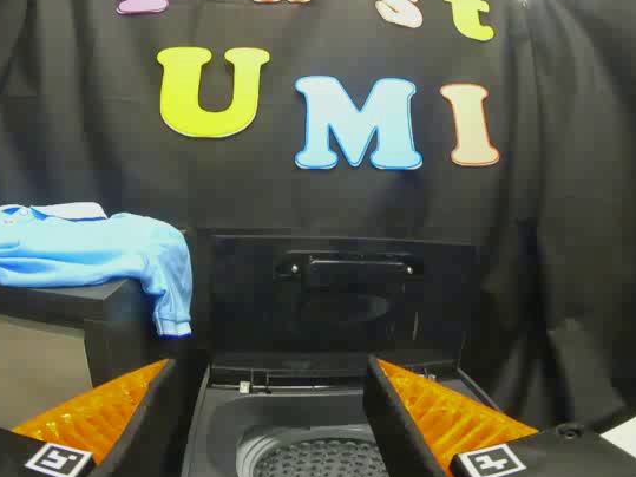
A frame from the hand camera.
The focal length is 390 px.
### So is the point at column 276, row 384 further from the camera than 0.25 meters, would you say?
yep

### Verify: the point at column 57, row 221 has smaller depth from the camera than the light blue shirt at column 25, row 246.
nope

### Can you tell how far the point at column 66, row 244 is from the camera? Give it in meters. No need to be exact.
0.24

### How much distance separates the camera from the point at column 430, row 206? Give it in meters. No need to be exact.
1.08

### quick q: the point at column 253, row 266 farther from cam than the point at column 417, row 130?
nope

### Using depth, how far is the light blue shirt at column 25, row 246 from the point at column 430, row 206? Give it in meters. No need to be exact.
1.02

